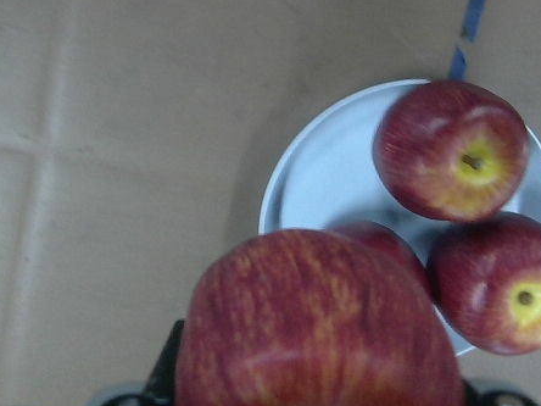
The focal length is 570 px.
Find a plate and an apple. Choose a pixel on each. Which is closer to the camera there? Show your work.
Plate: pixel (324, 185), depth ≈ 34.8 cm
Apple: pixel (451, 143), depth ≈ 27.8 cm
Comparison: 27.8 < 34.8
Answer: apple
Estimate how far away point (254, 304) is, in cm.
11.9
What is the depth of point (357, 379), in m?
0.106
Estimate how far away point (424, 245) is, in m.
0.350
